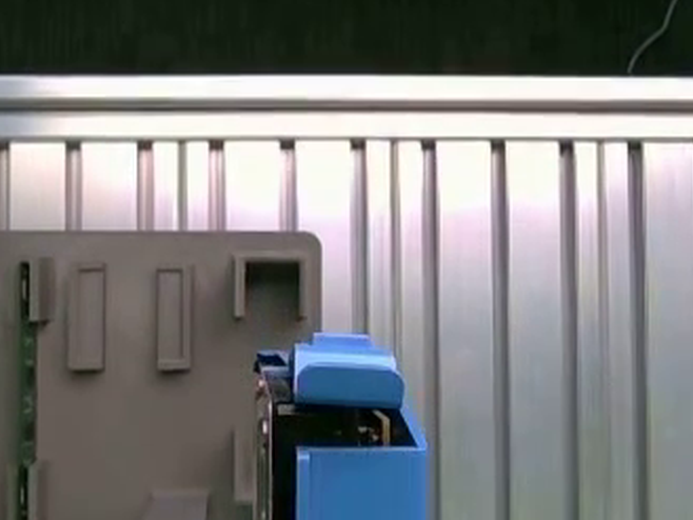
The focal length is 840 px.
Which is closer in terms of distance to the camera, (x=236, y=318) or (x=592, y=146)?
(x=236, y=318)

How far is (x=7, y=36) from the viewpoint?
1.238m

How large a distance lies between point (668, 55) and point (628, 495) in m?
1.054

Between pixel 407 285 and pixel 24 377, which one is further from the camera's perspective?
pixel 407 285

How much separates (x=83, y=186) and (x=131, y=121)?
0.045 metres

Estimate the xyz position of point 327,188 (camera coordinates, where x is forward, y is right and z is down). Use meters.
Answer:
(0.470, -0.011, -0.040)

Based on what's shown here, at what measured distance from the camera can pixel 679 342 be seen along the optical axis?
0.489 metres

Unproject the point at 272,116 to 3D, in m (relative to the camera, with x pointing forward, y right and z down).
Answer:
(0.468, -0.042, -0.080)

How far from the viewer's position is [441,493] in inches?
18.35

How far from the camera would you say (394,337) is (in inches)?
18.41

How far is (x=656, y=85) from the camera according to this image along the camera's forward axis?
495 millimetres

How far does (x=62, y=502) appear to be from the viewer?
431 millimetres

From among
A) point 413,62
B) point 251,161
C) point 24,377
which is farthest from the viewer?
point 413,62

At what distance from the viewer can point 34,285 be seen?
416 millimetres

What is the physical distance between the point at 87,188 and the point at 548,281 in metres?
0.263

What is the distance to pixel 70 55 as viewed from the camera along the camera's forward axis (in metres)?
1.247

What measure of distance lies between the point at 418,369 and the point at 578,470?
10.8cm

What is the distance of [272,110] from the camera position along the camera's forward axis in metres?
0.471

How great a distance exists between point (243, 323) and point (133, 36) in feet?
3.060

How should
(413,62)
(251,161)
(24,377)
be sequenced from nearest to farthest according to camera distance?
(24,377), (251,161), (413,62)

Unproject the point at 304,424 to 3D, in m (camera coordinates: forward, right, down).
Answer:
(0.125, -0.006, 0.025)

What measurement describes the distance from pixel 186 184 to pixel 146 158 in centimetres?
2.6

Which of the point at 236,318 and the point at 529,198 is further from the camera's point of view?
the point at 529,198
